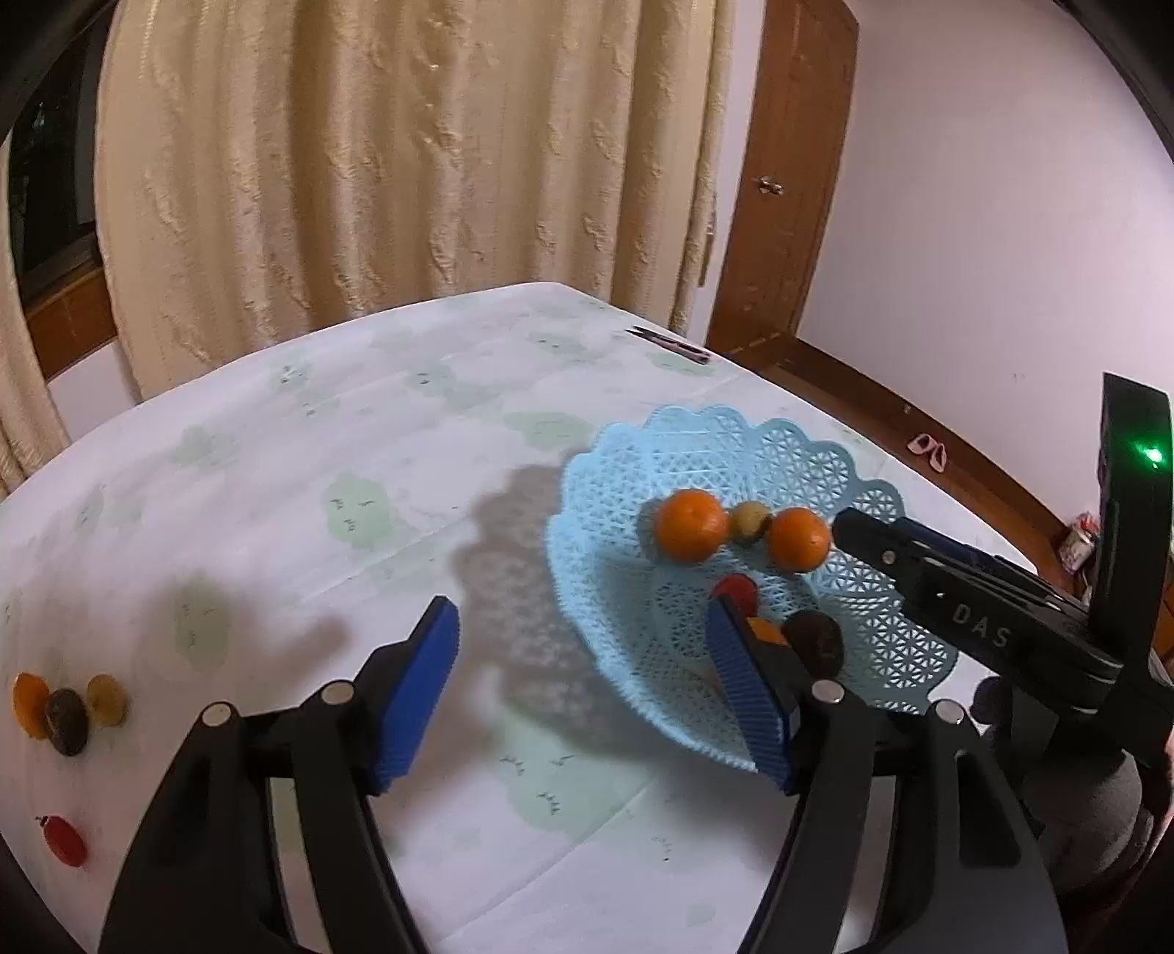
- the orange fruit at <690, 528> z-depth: 227 millimeters.
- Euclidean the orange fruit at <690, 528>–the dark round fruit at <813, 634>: 84 millimeters.
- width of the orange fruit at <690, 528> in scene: 40 millimeters.
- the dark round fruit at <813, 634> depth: 186 millimeters.
